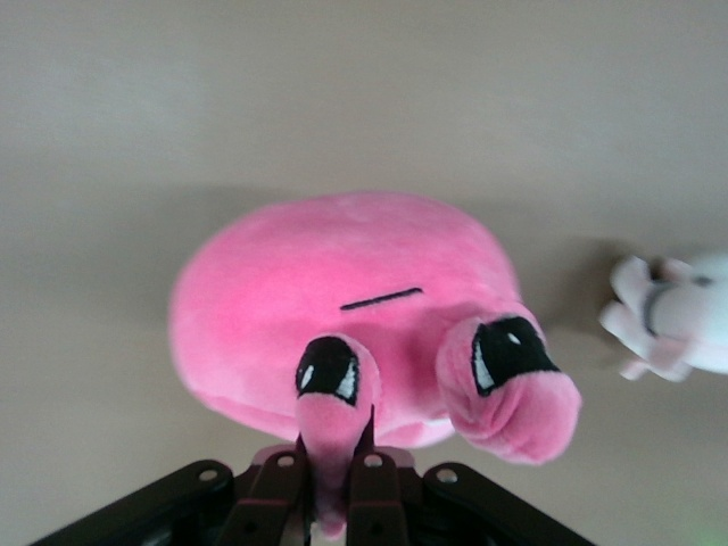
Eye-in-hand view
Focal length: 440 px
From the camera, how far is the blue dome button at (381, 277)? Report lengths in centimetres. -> Blue dome button not found
Where in the image do you see any toy, and how far from the camera (in centimetres)? -> (331, 443), 12.4 centimetres
What depth does the camera see pixel (228, 530) at? Report lengths in centimetres. -> 8.6
